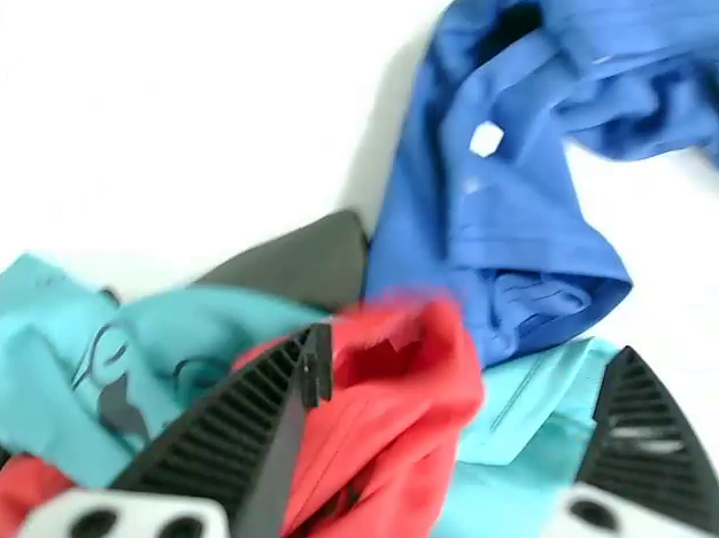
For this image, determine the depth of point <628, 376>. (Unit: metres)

0.109m

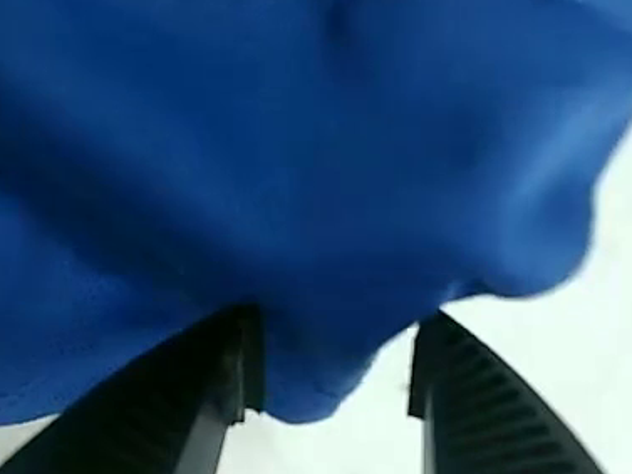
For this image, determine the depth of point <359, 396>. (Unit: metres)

0.160m

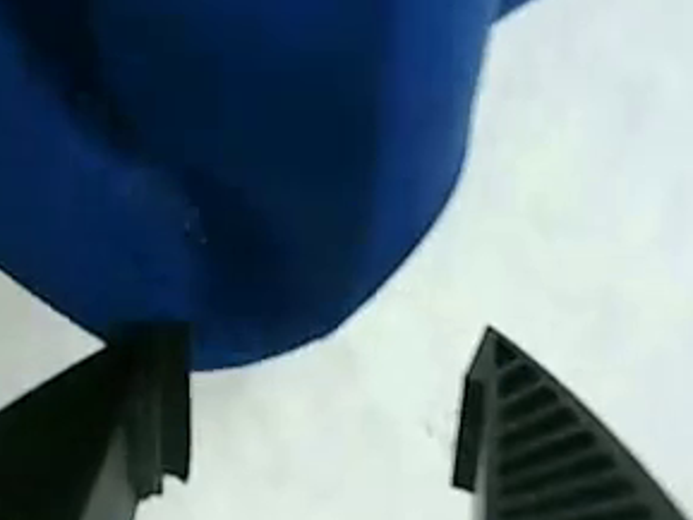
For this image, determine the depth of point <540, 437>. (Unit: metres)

0.113m

